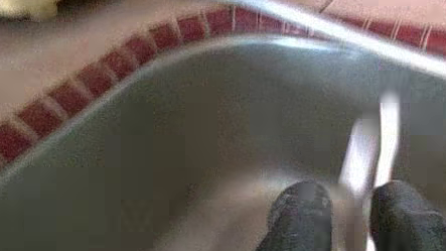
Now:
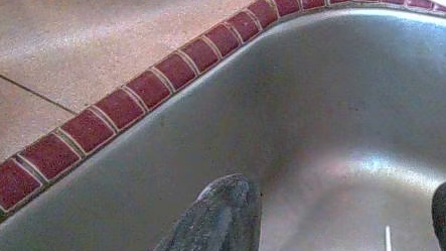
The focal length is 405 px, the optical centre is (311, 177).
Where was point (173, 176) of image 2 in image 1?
[54, 229]
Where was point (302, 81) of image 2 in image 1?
[194, 111]
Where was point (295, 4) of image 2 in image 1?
[174, 38]
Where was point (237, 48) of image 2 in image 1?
[111, 88]
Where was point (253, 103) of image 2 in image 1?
[142, 139]
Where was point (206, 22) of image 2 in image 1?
[78, 63]
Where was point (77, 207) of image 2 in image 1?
out of view
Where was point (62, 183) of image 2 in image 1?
out of view
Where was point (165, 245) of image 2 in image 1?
on the gripper
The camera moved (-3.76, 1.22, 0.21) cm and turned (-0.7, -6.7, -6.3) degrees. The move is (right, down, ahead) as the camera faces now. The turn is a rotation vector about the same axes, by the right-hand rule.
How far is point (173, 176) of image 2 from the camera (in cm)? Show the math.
Match in image 1: (54, 229)
Lens distortion: small
With the camera's turn undone = (54, 229) rotated by (0.7, 6.7, 6.3) degrees = (113, 197)
Shift in x = 113 - 173 = -60 px
Pixels from centre = 113 - 311 = -198 px
Depth = (focal length × move right - pixels from centre × move ahead) / shift = (405 × (-3.76) - (-198) × 0.21) / (-60) = (-1522.8 - (-41.58)) / (-60) = -1481.22 / (-60) = 24.7 cm
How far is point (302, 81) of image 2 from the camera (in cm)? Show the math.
Match in image 1: (194, 111)
Lens distortion: small
With the camera's turn undone = (194, 111) rotated by (0.7, 6.7, 6.3) degrees = (252, 98)
Shift in x = 252 - 302 = -50 px
Pixels from centre = 252 - 311 = -59 px
Depth = (focal length × move right - pixels from centre × move ahead) / shift = (405 × (-3.76) - (-59) × 0.21) / (-50) = (-1522.8 - (-12.39)) / (-50) = -1510.41 / (-50) = 30.2 cm
